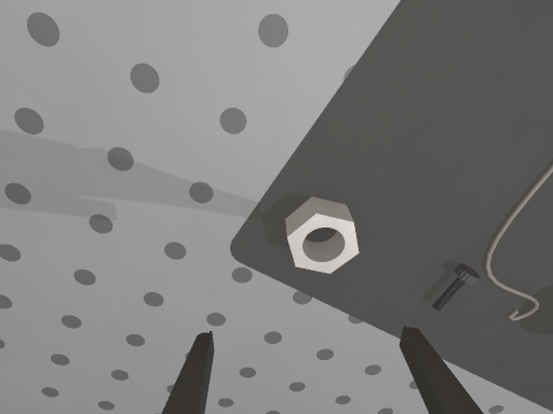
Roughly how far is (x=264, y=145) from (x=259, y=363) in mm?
189

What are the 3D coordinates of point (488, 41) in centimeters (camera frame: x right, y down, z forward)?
(10.3, -8.0, 16.3)

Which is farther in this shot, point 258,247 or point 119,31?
point 258,247

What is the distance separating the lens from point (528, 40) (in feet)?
0.535

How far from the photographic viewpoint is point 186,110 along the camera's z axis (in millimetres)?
175

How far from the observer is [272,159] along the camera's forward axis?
19.0 cm

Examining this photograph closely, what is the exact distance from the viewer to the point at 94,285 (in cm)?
23.2

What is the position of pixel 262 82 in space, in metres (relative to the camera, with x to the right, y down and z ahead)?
(-0.007, -0.063, 0.170)

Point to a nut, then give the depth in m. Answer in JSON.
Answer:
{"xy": [328, 248], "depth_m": 0.210}

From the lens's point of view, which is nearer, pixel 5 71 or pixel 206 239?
pixel 5 71

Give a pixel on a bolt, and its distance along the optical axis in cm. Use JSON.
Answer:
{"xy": [463, 277], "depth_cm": 22.1}

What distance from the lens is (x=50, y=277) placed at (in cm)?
22.7

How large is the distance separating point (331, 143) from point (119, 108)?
113 millimetres

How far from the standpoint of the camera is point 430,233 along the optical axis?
21.8cm

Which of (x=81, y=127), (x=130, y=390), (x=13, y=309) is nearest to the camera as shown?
(x=81, y=127)

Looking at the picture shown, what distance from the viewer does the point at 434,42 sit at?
0.162m

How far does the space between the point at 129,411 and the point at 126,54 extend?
304 mm

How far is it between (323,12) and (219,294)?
18.5 cm

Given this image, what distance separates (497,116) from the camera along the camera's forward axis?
0.181 meters
